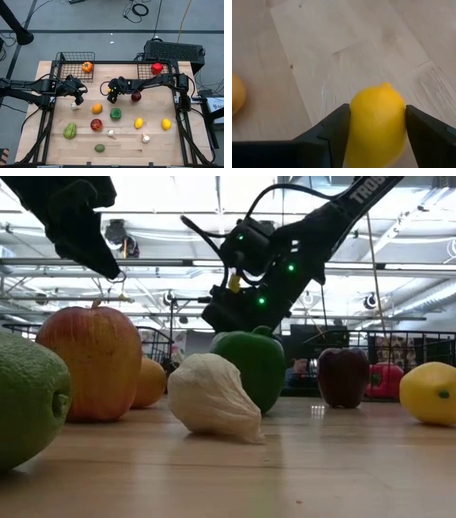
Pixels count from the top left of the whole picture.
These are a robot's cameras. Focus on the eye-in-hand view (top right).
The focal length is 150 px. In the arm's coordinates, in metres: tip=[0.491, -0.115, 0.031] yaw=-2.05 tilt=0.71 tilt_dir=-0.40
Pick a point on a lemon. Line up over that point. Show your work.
Lemon: pixel (377, 125)
Going straight down, the gripper lands at: (379, 110)
Error right in the picture ~ -0.002 m
Error up in the picture ~ -0.012 m
Picture right, in the arm's axes = (cos(yaw), sin(yaw)) = (cos(-2.05), sin(-2.05)) = (-0.461, -0.887)
Picture up, in the arm's axes = (-sin(yaw), cos(yaw)) = (0.887, -0.461)
Move = error right * picture right + error up * picture up = -0.002 * (-0.461, -0.887) + (-0.012) * (0.887, -0.461) = (-0.010, 0.007) m
New position = tip + move = (0.491, -0.115) + (-0.010, 0.007) = (0.481, -0.108) m
Length of the move = sqrt((-0.010)**2 + 0.007**2) = 0.012 m
Lined up to begin with (within 0.02 m)? 0.012 < 0.02, so yes
